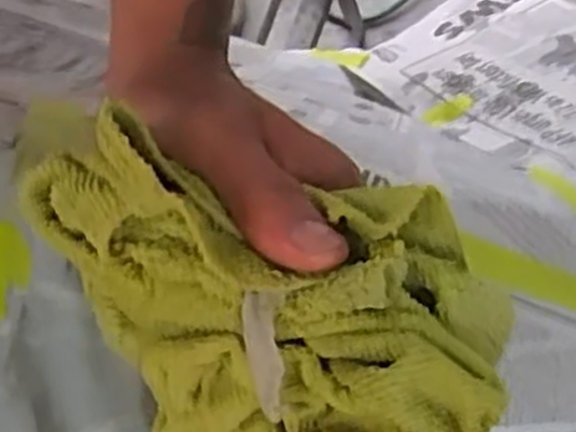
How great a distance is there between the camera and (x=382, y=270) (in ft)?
0.774

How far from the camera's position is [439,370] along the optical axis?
230mm

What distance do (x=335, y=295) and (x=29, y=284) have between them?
0.130 meters

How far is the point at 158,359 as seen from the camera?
28.4 cm

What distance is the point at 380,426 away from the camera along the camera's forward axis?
0.815ft

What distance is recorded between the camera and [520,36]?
2.204ft

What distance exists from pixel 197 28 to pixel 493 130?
302 mm

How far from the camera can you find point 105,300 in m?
0.314

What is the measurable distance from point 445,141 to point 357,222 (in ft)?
1.155

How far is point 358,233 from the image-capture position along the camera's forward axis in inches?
10.24

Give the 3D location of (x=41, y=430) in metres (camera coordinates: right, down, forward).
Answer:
(-0.081, 0.070, 0.314)

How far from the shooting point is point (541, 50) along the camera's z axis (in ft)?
2.092

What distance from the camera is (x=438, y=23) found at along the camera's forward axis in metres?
0.743

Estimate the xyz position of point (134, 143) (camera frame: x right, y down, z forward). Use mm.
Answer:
(-39, -19, 239)

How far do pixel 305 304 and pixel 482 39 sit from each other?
47.9 cm

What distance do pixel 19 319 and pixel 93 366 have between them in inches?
1.17

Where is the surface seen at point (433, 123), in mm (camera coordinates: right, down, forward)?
(100, -63, 622)

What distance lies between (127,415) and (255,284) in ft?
0.333
